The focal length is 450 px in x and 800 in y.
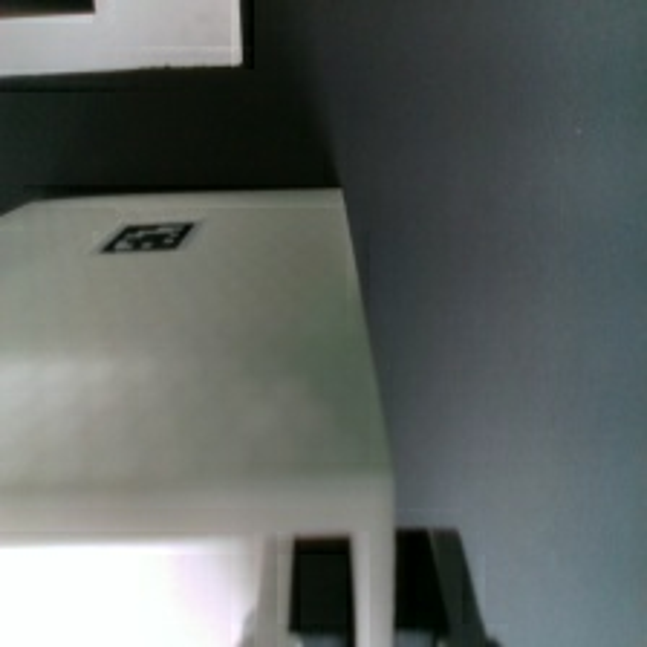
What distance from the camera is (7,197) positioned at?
0.554 feet

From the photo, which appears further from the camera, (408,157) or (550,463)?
(550,463)

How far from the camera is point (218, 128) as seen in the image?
0.166m

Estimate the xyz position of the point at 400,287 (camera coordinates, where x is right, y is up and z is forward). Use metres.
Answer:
(0.028, 0.007, 0.176)

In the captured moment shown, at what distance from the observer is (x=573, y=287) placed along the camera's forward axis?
6.98 inches

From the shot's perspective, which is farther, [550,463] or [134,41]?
[550,463]

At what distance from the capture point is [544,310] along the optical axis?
17.9 centimetres

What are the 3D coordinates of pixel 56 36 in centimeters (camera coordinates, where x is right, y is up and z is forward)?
(-9.4, 5.5, 15.8)

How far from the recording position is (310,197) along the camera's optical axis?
165 millimetres

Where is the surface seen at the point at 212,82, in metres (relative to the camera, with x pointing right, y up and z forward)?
(-0.041, 0.047, 0.163)

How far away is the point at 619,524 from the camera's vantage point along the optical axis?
0.195 meters

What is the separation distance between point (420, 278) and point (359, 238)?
25mm

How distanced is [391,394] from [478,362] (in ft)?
0.115

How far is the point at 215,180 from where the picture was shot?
16.9 cm

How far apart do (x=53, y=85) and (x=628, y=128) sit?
208 millimetres

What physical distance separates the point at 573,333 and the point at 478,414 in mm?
41

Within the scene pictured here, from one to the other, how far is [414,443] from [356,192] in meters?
0.063

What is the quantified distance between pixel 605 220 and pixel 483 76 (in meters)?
0.057

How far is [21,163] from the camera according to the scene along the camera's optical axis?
0.167 meters

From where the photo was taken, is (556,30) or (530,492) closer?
(556,30)

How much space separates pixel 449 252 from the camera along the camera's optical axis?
0.572 ft
